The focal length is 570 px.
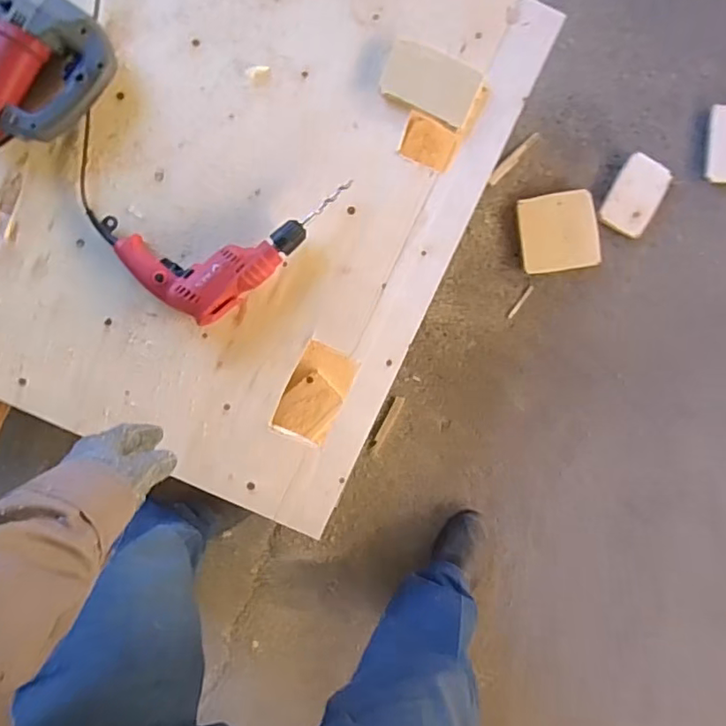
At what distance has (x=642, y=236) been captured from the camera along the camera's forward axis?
1158 mm

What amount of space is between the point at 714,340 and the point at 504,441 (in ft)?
1.597

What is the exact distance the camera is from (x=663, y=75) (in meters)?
1.169

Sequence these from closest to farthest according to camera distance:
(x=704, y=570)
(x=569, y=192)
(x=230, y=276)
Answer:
(x=230, y=276)
(x=569, y=192)
(x=704, y=570)

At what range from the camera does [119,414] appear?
0.934 meters

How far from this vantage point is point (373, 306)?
93.7 centimetres

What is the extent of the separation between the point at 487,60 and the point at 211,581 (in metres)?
1.090

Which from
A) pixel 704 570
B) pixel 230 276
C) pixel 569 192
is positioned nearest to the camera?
pixel 230 276

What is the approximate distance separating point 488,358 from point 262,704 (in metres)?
0.844

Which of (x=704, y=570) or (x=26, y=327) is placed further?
(x=704, y=570)

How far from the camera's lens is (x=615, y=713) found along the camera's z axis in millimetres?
1278

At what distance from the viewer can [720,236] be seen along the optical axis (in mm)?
1165

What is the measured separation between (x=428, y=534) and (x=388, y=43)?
2.999ft

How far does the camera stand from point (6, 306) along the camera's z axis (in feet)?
3.059

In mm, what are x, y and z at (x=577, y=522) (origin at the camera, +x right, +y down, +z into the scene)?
(458, 341, 1225)

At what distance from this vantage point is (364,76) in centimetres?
91.8

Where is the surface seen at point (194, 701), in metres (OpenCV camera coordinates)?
(-0.176, 0.355, 0.600)

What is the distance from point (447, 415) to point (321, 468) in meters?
0.336

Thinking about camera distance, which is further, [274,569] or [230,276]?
[274,569]

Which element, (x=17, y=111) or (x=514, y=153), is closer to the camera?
(x=17, y=111)

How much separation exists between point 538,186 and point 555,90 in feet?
0.670

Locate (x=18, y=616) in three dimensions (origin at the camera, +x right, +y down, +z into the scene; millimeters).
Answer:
(-215, 158, 357)

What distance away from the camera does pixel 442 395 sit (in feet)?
3.843
